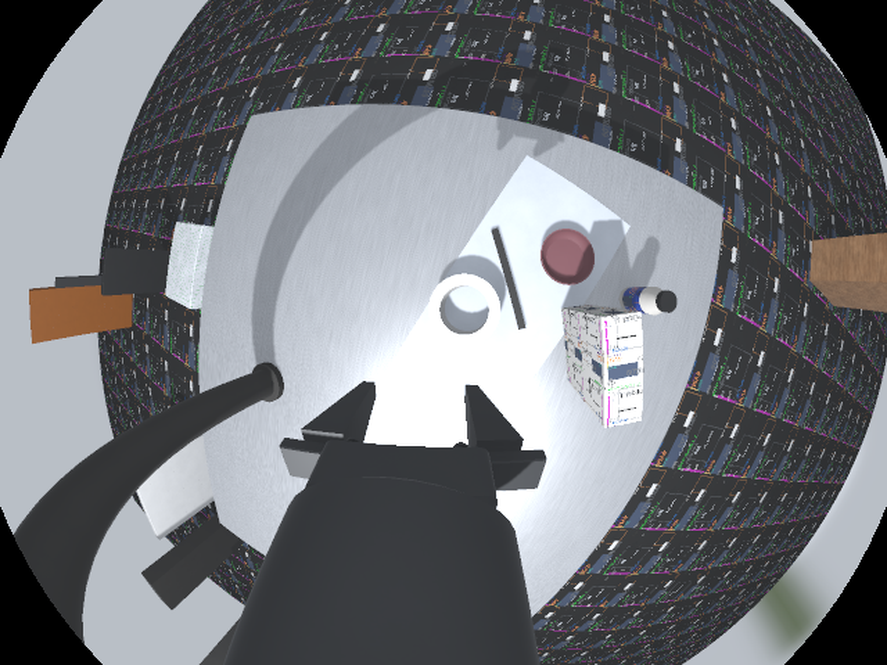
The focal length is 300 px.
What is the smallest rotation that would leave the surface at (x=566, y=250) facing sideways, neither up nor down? 90 deg.
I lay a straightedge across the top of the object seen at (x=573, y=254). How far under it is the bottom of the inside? 2.1 cm.
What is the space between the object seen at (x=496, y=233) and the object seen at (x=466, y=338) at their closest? 2.0 cm.
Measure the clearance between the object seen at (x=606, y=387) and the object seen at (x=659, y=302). 6.1 cm.
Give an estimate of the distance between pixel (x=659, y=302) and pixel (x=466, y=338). 29.0 cm.
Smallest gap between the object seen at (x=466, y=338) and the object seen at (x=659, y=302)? 21.4 cm.
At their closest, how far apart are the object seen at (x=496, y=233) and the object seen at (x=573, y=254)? 5.2 cm.
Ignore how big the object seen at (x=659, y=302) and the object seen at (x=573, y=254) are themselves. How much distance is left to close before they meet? 7.3 cm.
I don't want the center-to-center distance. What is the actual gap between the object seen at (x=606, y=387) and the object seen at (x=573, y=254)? 3.6 cm.
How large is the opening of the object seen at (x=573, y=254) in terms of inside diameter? 8.7 cm.
